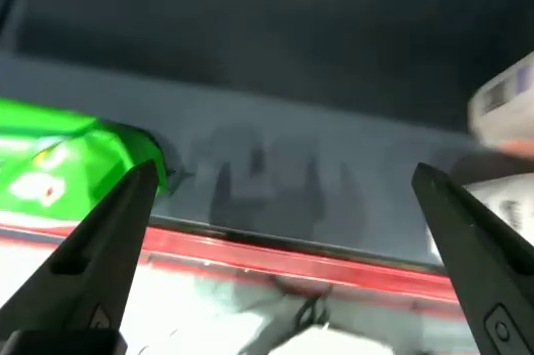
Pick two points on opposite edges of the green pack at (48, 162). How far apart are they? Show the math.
Real size ~ 6.3 cm
Edge pixels: (39, 217), (57, 110)
Size in the image = sqrt((57 - 39)**2 + (217 - 110)**2) = 109 px
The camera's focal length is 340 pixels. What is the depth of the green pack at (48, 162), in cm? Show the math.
Distance = focal length * real size / size in the image = 340 * 6.3 / 109 = 19.7 cm
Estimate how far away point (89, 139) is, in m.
0.19
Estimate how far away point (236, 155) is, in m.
0.30
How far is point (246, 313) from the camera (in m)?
0.30
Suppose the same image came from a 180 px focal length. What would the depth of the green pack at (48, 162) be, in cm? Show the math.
Distance = focal length * real size / size in the image = 180 * 6.3 / 109 = 10.4 cm
